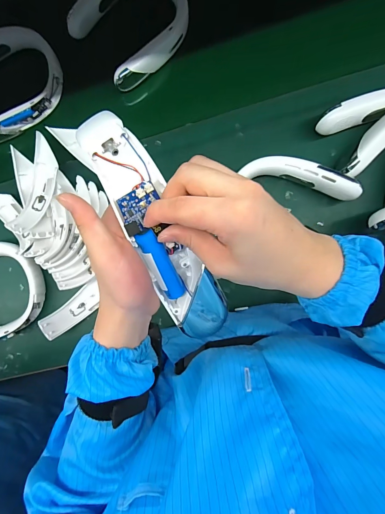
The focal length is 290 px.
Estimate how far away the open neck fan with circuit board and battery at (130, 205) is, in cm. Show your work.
Edges: (96, 113), (209, 334)
Actual size ≈ 21.9 cm
Size in pixels = √((209 - 96)² + (334 - 113)²) = 248 px
Distance = focal length · actual size / size in pixels = 290 · 21.9 / 248 = 25.6 cm
